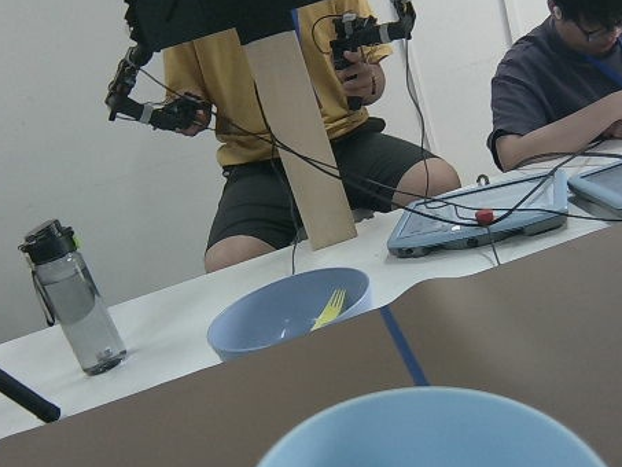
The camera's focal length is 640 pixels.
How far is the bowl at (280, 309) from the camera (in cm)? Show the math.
True span ≈ 19.4 cm
Opposite edges: (208, 337), (368, 278)
Apparent span = sqrt((368 - 208)^2 + (337 - 278)^2) = 171 px
Distance = focal length * true span / apparent span = 640 * 19.4 / 171 = 72.6 cm
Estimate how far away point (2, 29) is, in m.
2.099
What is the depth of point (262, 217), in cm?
141.5
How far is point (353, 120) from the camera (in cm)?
163.0
